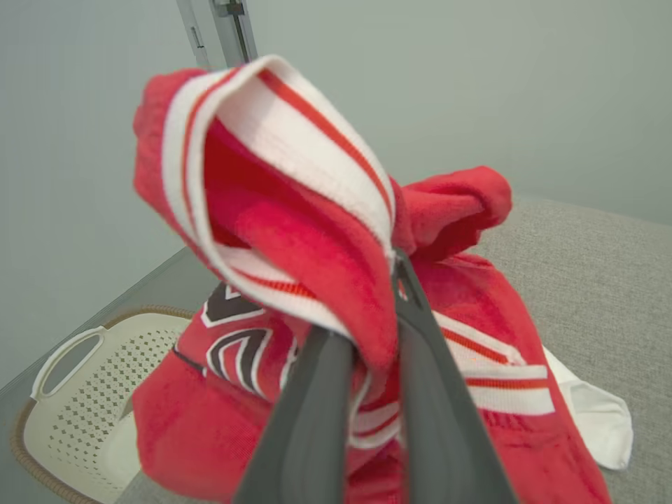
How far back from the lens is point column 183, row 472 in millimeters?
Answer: As far as I can tell, point column 183, row 472 is 140 mm from the camera.
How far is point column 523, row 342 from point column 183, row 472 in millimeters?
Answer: The vector from point column 523, row 342 to point column 183, row 472 has a length of 147 mm.
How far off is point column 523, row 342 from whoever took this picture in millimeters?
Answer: The z-distance from the camera to point column 523, row 342 is 136 mm.
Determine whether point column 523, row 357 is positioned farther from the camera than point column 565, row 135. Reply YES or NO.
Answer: NO
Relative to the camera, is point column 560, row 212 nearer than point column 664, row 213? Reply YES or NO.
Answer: YES
